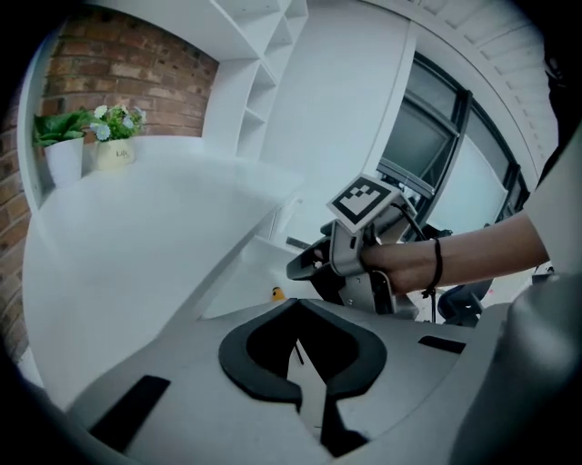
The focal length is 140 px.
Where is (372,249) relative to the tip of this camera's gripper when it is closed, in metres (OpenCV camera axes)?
(0.077, -0.034, 0.028)

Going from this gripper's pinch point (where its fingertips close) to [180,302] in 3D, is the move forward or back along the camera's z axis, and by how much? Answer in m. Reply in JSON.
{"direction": "back", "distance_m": 0.044}

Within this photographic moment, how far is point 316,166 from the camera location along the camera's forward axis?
3.477ft

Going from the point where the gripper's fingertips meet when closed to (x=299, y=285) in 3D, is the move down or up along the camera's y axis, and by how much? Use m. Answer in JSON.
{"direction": "down", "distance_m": 0.093}

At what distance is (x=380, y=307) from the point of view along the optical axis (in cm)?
11.0

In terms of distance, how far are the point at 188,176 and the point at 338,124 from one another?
1.107m

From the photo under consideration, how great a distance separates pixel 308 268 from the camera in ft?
0.571

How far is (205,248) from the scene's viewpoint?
4.38 inches

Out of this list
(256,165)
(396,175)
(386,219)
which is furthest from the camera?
(396,175)

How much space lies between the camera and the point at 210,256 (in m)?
0.105

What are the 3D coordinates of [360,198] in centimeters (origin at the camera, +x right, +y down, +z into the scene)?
(7.2, -3.7, 14.1)

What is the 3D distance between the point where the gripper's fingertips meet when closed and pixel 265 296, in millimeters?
230

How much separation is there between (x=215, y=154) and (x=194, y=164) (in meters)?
0.329

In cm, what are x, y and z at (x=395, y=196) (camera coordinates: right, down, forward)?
(9.7, -3.4, 11.3)

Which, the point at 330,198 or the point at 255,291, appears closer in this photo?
the point at 255,291

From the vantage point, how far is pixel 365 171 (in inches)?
40.02

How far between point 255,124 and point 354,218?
91.6 centimetres

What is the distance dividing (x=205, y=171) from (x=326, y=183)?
0.981 meters

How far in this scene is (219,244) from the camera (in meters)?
0.120

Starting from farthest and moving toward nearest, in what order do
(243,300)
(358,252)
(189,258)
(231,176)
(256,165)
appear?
1. (256,165)
2. (231,176)
3. (243,300)
4. (358,252)
5. (189,258)

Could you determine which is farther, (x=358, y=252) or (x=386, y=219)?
(x=386, y=219)

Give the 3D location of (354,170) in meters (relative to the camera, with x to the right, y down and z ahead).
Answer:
(0.491, -0.508, 1.030)

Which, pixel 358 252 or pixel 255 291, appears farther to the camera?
pixel 255 291

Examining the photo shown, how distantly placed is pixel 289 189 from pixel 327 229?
0.802ft

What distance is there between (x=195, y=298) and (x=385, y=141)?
1370mm

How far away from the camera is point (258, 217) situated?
0.185m

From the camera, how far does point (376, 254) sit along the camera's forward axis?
5.20 inches
